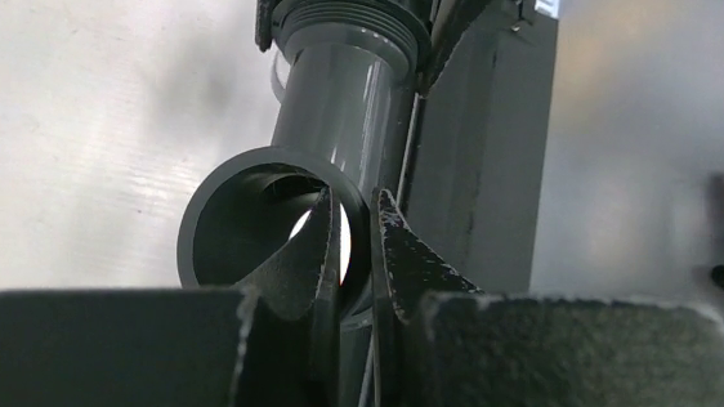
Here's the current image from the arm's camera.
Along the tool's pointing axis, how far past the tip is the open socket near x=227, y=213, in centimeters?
Approx. 0.5 cm.
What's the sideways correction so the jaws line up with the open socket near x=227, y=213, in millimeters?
44 mm left or so.
